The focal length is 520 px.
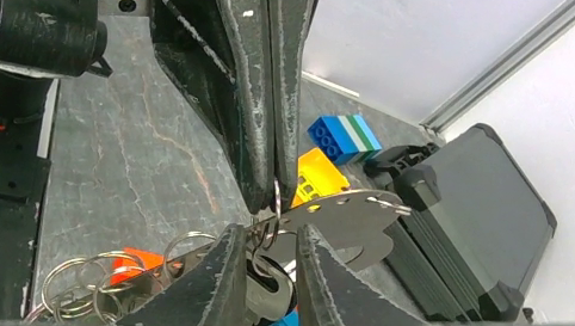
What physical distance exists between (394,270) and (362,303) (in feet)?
1.886

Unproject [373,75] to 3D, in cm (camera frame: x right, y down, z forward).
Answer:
(15.5, -15.6, 93.6)

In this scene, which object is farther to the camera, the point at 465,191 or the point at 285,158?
the point at 465,191

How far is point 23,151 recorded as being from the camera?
1.414 ft

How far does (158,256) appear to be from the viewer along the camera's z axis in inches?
17.06

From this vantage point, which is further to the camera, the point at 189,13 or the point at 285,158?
the point at 189,13

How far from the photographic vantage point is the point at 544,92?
2.930 feet

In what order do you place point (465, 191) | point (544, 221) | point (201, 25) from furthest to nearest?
1. point (544, 221)
2. point (465, 191)
3. point (201, 25)

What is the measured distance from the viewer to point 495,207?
69.6cm

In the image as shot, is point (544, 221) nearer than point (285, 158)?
No

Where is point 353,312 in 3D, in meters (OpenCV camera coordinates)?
(0.011, 0.024, 0.084)

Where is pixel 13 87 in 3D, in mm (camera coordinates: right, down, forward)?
(-219, -60, 408)

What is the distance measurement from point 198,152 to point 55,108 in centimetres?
15.4

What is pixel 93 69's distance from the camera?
1.477 feet

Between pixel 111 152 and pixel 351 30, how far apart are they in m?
0.489

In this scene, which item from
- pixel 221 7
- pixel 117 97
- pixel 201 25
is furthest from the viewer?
pixel 117 97

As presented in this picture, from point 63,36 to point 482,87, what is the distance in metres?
0.807

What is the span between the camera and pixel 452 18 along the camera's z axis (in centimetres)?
86.4

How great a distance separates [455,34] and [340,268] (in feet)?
2.831

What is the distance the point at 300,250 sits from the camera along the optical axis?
0.404 ft

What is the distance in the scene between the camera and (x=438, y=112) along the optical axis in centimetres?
103.8

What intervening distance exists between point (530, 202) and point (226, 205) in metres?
0.494

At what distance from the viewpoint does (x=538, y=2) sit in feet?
2.843
